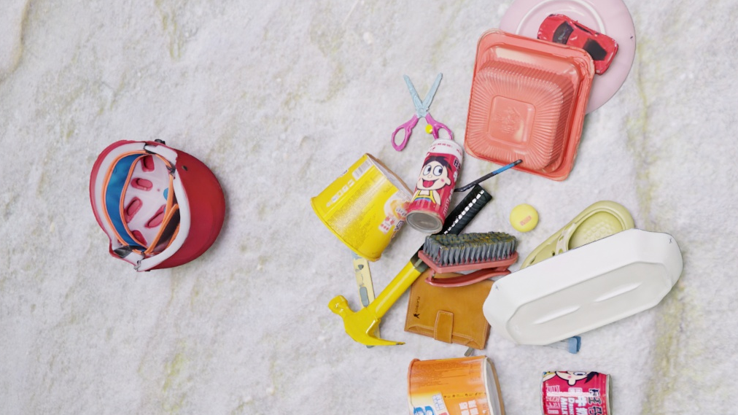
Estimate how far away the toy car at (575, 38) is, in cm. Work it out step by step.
Opposite edges: (543, 20), (612, 61)
True size across the line of sight: about 10.3 cm
Size in pixels = sqrt((612 - 543)^2 + (61 - 20)^2) = 80 px
Focal length: about 670 px
Distance from the camera = focal length * true size / size in pixels = 670 * 10.3 / 80 = 86.3 cm
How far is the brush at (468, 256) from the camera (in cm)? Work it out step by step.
Opposite edges: (418, 260), (518, 256)
True size across the line of sight: about 14.1 cm
Size in pixels = sqrt((518 - 418)^2 + (260 - 256)^2) = 100 px
Distance from the camera = focal length * true size / size in pixels = 670 * 14.1 / 100 = 94.5 cm
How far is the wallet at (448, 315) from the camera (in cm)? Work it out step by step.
Opposite edges: (406, 313), (490, 326)
True size across the line of sight: about 12.8 cm
Size in pixels = sqrt((490 - 406)^2 + (326 - 313)^2) = 85 px
Distance from the camera = focal length * true size / size in pixels = 670 * 12.8 / 85 = 100.9 cm
